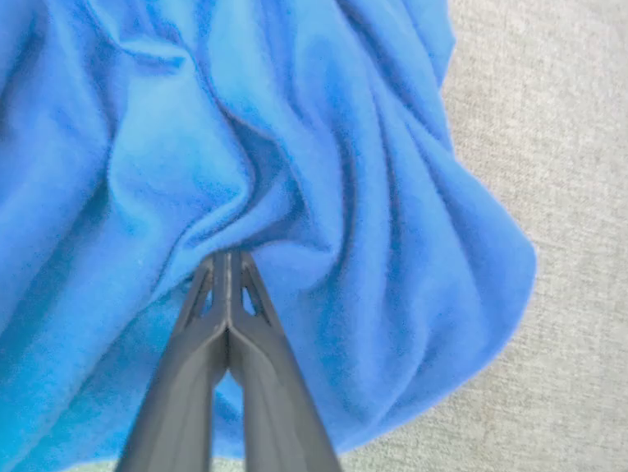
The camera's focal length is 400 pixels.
What's the range from the camera to the garment at pixel x=48, y=166 in mm? Leave out the unit.
100

distance from camera to the point at x=107, y=144 in mm? Leave out the unit.
110

Checking: how far is the point at x=386, y=297 from my camera right now in mm? Leave out the unit.
123

Report the depth value at the point at x=10, y=122. (Unit: mm) Leave out the unit.
104

